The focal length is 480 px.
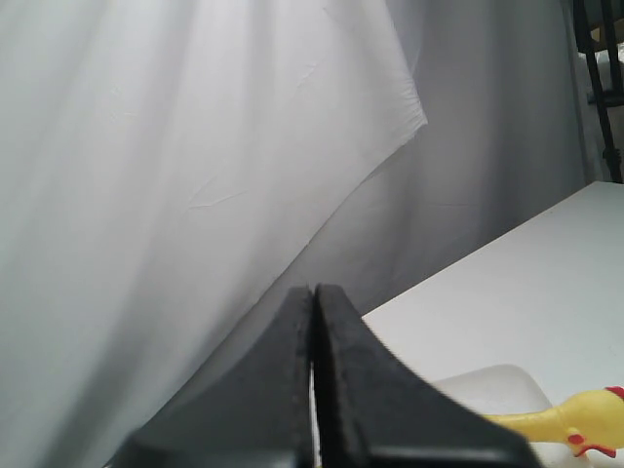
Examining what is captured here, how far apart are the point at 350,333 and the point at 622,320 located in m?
0.574

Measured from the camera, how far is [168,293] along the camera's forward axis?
812 mm

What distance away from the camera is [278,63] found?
31.26 inches

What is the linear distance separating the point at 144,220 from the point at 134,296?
12.7 centimetres

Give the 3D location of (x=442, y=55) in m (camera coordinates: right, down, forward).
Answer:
(0.245, -0.292, 0.897)

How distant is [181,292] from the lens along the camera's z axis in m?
0.820

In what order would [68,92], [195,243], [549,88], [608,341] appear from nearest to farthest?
[608,341]
[68,92]
[195,243]
[549,88]

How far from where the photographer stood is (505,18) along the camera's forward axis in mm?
939

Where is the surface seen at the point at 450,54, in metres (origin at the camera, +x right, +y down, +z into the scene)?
(0.263, -0.296, 0.904)

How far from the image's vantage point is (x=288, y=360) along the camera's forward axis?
8.0cm

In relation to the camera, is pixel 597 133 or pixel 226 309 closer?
pixel 226 309

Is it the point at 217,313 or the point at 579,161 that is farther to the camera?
the point at 579,161

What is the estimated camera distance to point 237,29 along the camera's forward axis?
768 millimetres

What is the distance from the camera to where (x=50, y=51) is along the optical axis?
0.701m

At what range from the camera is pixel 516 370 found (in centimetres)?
52.8

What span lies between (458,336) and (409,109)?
427 millimetres

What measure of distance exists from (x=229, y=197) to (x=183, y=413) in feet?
2.513

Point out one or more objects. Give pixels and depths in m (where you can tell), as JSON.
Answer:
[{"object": "dark stand", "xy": [614, 67]}, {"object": "plate", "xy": [487, 384], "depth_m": 0.526}]
